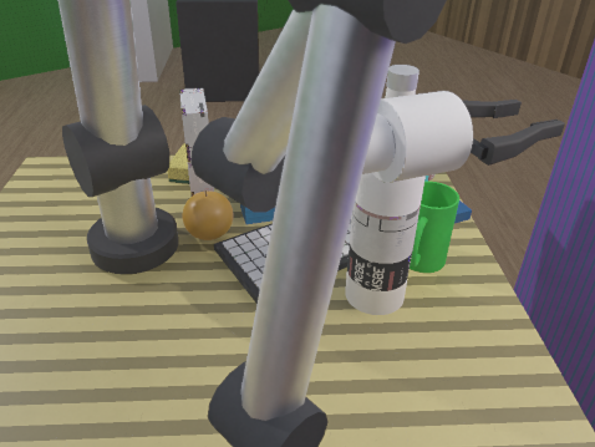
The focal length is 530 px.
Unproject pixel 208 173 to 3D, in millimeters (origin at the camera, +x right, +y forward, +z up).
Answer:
(-62, 367, 35)

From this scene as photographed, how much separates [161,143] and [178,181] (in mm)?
253

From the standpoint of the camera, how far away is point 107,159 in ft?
2.03

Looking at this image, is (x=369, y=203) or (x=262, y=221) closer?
(x=369, y=203)

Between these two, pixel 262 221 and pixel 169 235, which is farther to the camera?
pixel 262 221

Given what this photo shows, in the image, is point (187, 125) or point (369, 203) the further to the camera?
point (187, 125)

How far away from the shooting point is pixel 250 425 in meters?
0.32

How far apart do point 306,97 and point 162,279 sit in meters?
0.52

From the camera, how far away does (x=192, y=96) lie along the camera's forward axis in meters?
0.76

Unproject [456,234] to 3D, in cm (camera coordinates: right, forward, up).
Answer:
(23.9, 80.0, -1.6)

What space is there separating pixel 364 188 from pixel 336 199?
32.1 centimetres

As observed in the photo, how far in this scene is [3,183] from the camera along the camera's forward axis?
7.882ft

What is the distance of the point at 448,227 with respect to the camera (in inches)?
27.15

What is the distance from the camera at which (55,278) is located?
27.84 inches

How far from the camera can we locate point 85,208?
2.754 ft

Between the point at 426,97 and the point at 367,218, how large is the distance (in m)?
0.20

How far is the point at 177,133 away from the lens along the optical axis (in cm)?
283.8

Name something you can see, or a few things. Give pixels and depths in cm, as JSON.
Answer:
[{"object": "mug", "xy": [433, 227], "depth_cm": 68.2}, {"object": "bottle", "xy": [384, 227], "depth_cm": 58.4}]
